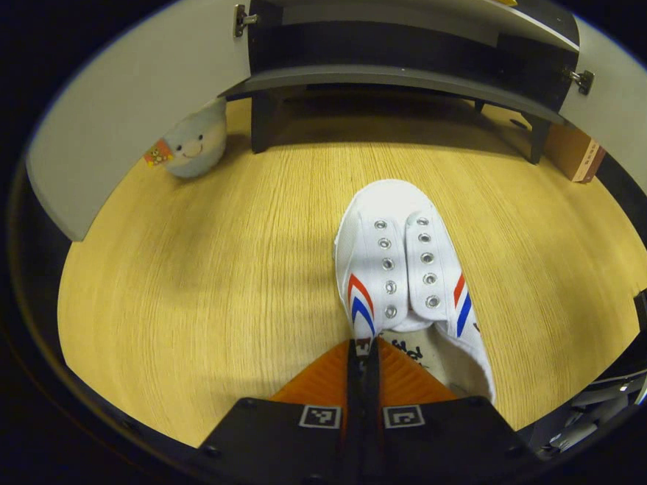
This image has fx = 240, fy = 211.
<question>What's the z-distance of the spot at (515, 252) from the camera in centimeters? Tell me briefly.</question>
<answer>Its depth is about 20.7 cm.</answer>
<question>How far does the spot at (331, 171) lie from the point of view of this shot in centimeters? Tell me briefly.</question>
<answer>I'd estimate 29.6 cm.</answer>
<question>In the actual world, the spot at (515, 252) is how far from the spot at (356, 330) in centimeters? Tell me briefly.</question>
<answer>About 21.9 cm, straight-line.</answer>
<question>What's the camera depth reading for the spot at (356, 330) in centimeters? Tell me briefly.</question>
<answer>Its depth is about 14.0 cm.</answer>
<question>Camera distance of the spot at (252, 178) in centimeters? Tell me briefly.</question>
<answer>29.8 cm.</answer>
<question>Please tell me the depth of the spot at (422, 297) as seen from the camera. Measure in centimeters. Tell me briefly.</question>
<answer>About 14.1 cm.</answer>
